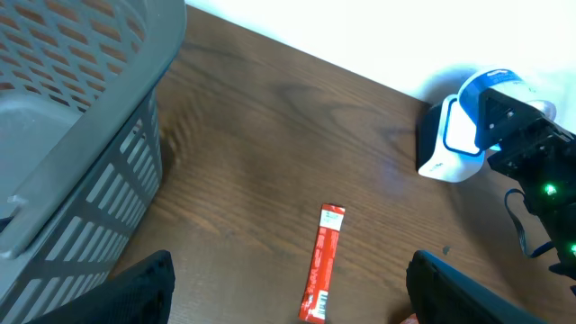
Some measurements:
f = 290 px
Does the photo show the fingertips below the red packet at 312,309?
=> No.
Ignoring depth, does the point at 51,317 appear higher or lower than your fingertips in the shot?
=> In the shot, the point at 51,317 appears lower than the fingertips.
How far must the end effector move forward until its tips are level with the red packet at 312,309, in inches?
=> Looks like 7.3 inches.
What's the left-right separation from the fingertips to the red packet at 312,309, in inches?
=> Roughly 1.2 inches right.
